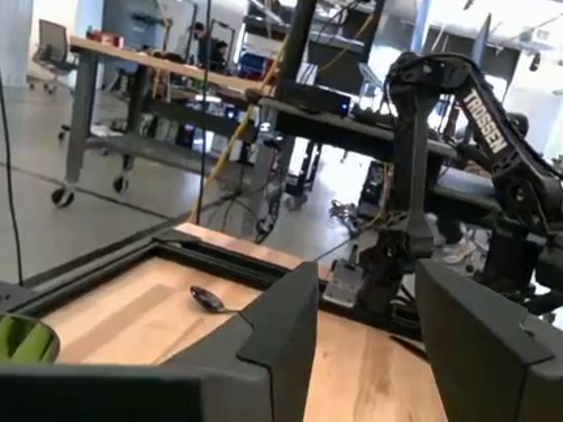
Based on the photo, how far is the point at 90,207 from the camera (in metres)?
2.881

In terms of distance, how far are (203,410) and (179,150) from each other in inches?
129.68

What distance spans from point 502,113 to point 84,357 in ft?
1.814

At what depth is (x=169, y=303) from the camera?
1.917 feet

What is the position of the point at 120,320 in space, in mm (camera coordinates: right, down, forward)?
(-188, 131, 528)

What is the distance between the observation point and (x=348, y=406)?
460 mm

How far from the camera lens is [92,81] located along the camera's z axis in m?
2.825

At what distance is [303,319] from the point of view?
0.259ft

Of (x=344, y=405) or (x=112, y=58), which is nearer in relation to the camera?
(x=344, y=405)

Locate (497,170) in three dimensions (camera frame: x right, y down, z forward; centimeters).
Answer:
(26.5, -5.0, 49.1)

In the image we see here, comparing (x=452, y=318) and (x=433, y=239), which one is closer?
(x=452, y=318)

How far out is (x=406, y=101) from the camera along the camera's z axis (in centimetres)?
60.5

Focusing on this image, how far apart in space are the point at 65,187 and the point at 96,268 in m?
2.535

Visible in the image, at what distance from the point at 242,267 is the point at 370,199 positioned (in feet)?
10.396

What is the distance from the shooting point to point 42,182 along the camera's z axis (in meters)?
3.103

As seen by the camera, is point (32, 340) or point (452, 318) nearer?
point (452, 318)

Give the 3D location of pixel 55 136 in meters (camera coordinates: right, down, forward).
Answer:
(-2.108, -0.702, 4.241)

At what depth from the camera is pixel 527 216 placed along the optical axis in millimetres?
465

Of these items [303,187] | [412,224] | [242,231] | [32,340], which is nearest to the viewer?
[32,340]

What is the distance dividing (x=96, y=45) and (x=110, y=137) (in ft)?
2.841

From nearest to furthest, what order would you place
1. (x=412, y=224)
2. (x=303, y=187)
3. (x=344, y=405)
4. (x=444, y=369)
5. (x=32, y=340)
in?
(x=444, y=369) < (x=32, y=340) < (x=344, y=405) < (x=412, y=224) < (x=303, y=187)

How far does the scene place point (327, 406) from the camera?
17.86 inches

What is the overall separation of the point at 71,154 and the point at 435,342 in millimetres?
3130
